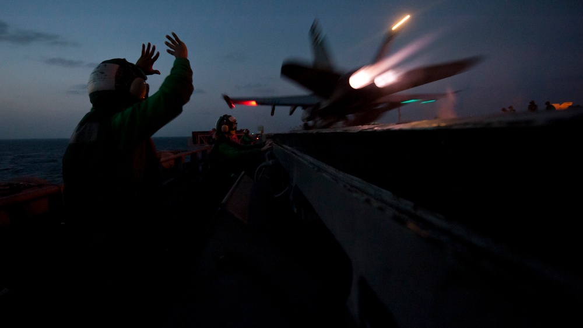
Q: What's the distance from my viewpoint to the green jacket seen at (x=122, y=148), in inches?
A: Approximately 48.4 inches
